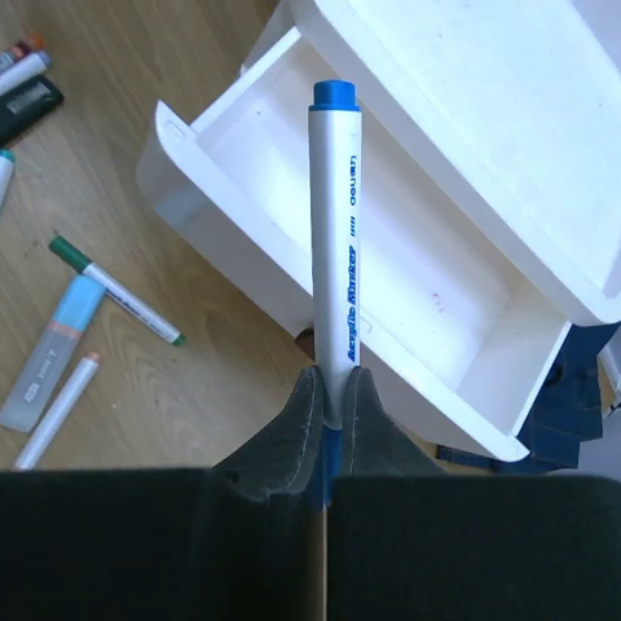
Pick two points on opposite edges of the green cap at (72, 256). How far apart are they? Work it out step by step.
True size ≈ 3.1 cm
Edges: (52, 240), (86, 267)
Apparent size = √((86 - 52)² + (267 - 240)²) = 43 px
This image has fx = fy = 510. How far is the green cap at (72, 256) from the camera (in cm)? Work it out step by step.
Distance from the camera = focal length · true size / apparent size = 510 · 3.1 / 43 = 36.8 cm
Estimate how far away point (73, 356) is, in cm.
38.4
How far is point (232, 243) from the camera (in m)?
0.248
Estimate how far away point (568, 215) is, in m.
0.318
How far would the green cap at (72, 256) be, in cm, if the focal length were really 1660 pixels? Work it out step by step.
Distance from the camera = focal length · true size / apparent size = 1660 · 3.1 / 43 = 119.7 cm
